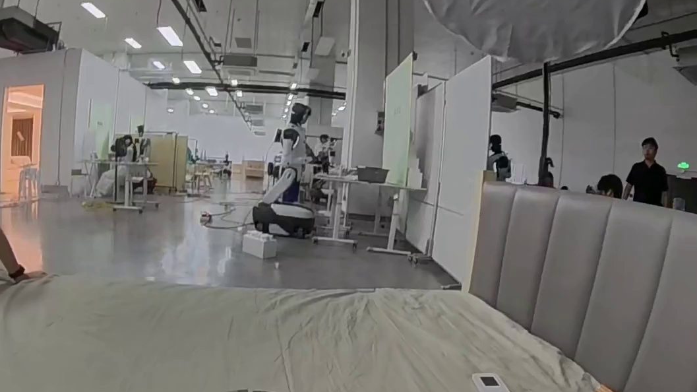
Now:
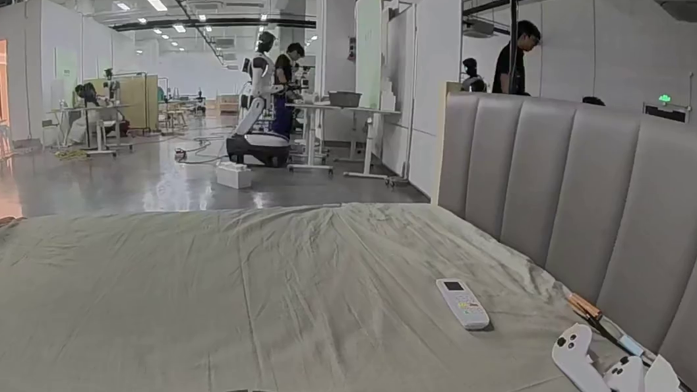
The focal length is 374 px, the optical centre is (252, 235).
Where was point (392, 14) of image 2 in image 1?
[421, 90]
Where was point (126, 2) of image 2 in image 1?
[162, 61]
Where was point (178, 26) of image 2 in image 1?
[210, 89]
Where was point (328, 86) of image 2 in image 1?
[355, 159]
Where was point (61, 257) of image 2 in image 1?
[98, 325]
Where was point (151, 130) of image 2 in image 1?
[177, 190]
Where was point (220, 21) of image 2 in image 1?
[251, 87]
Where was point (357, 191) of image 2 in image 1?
[380, 267]
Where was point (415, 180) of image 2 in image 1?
[439, 258]
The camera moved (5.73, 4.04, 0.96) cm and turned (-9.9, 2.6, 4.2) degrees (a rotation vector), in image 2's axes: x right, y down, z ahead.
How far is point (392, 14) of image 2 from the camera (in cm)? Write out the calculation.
Same point in image 1: (421, 90)
Lens distortion: too large to triangulate
Estimated depth ~ 357.8 cm
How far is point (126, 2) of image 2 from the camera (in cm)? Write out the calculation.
Same point in image 1: (162, 61)
Lens distortion: too large to triangulate
Estimated depth ~ 568.1 cm
